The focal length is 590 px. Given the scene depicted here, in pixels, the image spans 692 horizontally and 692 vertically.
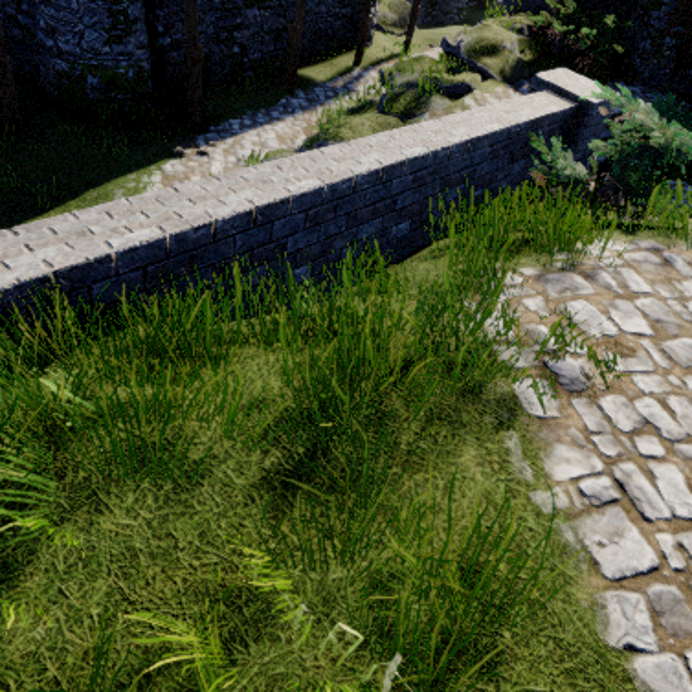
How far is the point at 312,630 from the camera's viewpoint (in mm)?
2163

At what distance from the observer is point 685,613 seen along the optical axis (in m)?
2.44

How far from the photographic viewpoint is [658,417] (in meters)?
3.39

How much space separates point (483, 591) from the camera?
2.21 metres

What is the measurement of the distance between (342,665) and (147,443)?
1.19 m

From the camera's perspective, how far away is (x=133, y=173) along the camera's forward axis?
13.0 meters

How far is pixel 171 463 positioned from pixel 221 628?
0.77 meters

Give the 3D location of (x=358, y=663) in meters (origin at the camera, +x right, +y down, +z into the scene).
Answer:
(0.05, 1.17, 2.09)

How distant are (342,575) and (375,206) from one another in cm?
404

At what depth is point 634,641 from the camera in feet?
7.57

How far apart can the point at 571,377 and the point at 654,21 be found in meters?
16.2

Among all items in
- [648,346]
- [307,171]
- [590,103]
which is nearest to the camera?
[648,346]

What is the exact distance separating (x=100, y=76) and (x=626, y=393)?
14.7m

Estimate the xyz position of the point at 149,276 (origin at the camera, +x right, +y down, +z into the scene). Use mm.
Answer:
(-1298, -451, 4093)

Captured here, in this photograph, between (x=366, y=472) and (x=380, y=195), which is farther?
(x=380, y=195)

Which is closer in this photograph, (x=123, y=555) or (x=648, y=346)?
(x=123, y=555)

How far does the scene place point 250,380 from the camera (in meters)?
3.23

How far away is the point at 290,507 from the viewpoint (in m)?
2.64

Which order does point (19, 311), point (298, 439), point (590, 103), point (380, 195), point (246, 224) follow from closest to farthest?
point (298, 439) → point (19, 311) → point (246, 224) → point (380, 195) → point (590, 103)

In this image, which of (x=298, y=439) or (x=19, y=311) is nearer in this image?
(x=298, y=439)

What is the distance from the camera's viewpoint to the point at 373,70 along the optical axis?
811 inches

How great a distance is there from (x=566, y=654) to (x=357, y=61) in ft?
70.5

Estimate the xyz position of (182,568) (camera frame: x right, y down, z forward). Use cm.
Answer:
(-65, 90, 237)
